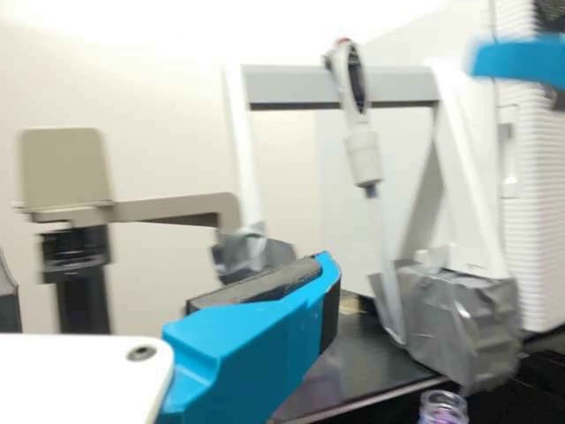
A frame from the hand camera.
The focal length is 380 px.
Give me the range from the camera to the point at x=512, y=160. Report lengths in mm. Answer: 467 mm
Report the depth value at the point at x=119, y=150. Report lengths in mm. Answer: 1109 mm
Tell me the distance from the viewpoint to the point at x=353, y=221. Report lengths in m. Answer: 0.680 m
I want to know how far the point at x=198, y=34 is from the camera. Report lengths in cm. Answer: 117.9 cm
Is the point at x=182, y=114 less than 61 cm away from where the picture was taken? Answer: nope
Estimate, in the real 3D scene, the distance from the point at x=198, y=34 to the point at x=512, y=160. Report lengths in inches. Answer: 39.7 in
